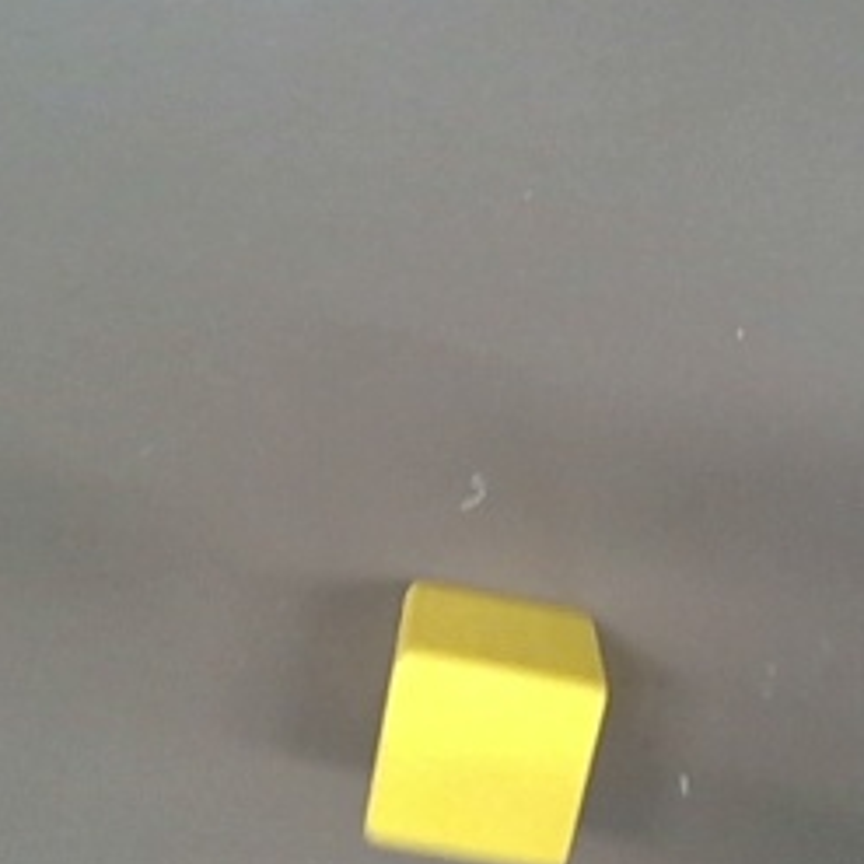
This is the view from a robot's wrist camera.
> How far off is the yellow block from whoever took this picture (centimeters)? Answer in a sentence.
The yellow block has a depth from the camera of 31.0cm.
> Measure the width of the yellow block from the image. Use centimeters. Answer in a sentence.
To fit around the yellow block, the fingers should spread 4.8cm.
